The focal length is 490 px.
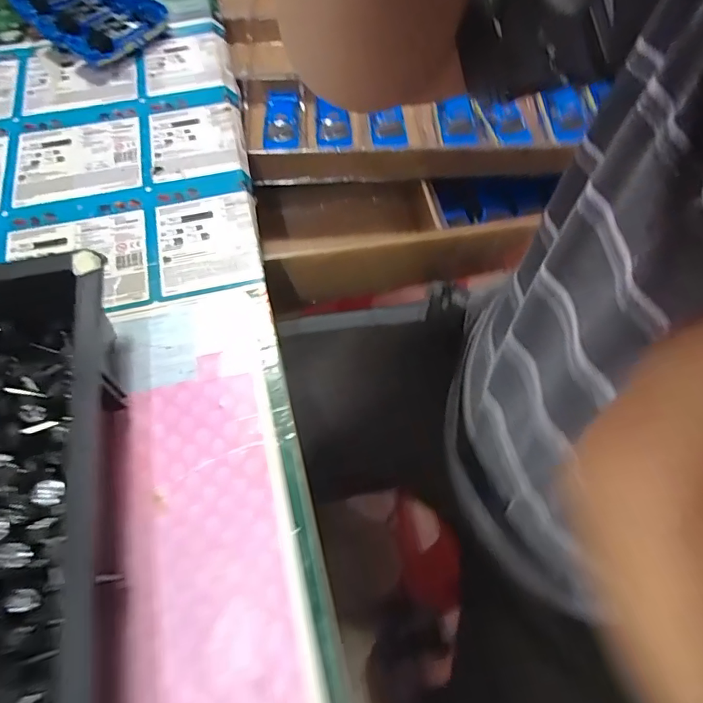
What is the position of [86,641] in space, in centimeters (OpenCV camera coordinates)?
(-17.7, 18.8, 35.2)

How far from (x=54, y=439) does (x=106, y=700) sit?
171mm

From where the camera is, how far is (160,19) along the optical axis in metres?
0.583

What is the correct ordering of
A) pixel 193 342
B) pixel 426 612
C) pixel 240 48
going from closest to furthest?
pixel 193 342 → pixel 240 48 → pixel 426 612

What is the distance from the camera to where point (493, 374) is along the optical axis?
39.0 cm

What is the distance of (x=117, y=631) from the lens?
358 millimetres

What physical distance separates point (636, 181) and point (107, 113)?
0.568 metres

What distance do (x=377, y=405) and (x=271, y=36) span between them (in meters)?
0.622

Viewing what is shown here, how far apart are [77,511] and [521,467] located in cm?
32.7

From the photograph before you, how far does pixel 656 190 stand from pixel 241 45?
2.349 ft

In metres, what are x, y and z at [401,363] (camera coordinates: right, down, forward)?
(0.055, 0.009, 0.558)

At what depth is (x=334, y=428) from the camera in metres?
0.532

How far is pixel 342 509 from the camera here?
42.08 inches

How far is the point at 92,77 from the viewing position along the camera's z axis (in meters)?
0.566

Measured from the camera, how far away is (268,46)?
73.8 cm

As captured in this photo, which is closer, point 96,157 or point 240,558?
point 240,558

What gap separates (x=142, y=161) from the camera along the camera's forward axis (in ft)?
1.699

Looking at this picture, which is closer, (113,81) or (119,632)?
(119,632)

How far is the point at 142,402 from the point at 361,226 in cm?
45.6

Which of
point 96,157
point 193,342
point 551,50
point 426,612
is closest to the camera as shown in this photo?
point 551,50

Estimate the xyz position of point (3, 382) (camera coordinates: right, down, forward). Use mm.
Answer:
(-272, 22, 381)

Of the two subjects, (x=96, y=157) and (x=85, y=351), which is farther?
(x=96, y=157)

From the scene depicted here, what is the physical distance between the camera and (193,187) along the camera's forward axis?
0.506 metres
